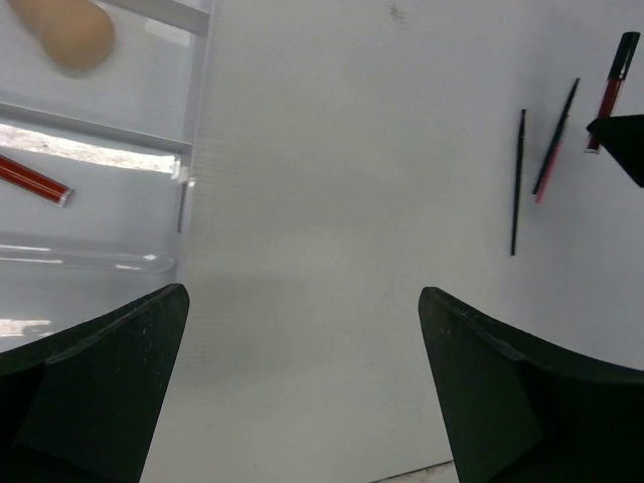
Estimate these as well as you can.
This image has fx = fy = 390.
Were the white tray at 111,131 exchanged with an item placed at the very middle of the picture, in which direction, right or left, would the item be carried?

left

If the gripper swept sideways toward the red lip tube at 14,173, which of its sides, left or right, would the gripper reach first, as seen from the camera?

right

